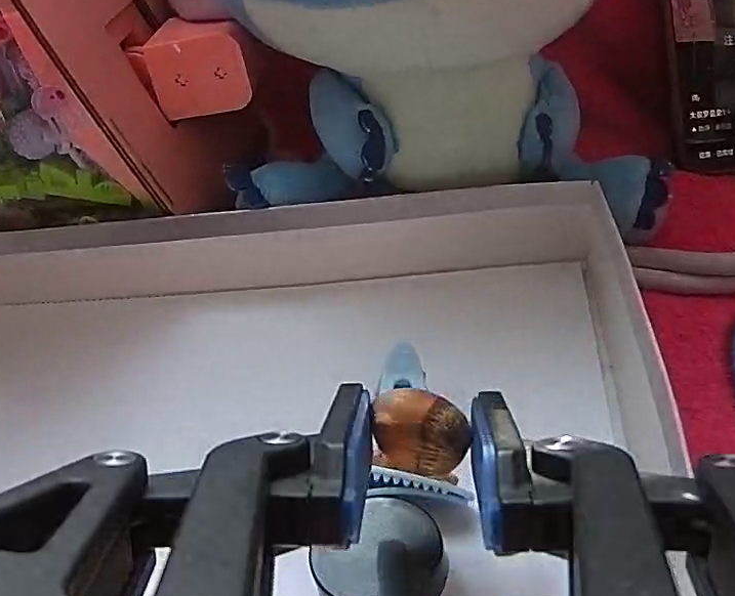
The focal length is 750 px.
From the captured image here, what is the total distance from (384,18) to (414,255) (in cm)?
8.1

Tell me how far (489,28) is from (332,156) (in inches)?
2.90

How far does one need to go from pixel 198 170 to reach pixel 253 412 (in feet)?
0.35

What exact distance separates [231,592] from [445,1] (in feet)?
0.63

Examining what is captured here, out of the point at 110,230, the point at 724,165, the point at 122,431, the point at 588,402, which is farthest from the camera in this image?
the point at 724,165

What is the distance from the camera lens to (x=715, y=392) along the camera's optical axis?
20.6cm

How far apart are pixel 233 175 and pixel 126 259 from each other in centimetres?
5.2

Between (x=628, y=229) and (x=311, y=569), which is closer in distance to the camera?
(x=311, y=569)

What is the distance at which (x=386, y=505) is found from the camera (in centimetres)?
18.6

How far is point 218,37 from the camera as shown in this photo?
10.42 inches

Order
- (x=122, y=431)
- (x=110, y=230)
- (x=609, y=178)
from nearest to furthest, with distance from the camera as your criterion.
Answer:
1. (x=122, y=431)
2. (x=609, y=178)
3. (x=110, y=230)

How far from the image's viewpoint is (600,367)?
0.725ft

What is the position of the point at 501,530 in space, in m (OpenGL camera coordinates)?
(0.018, -0.032, -0.099)

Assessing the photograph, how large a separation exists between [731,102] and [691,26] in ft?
0.12

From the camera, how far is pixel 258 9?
9.36 inches

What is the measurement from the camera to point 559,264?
0.848ft

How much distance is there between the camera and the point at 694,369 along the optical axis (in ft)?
0.71

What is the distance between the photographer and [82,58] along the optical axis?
25.1 cm

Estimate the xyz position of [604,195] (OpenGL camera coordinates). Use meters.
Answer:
(0.075, 0.032, -0.232)

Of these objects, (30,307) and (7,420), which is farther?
(30,307)

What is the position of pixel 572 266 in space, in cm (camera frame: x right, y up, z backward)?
(7.0, 1.0, -25.6)

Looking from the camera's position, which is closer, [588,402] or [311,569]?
[311,569]

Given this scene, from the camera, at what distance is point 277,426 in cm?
22.6
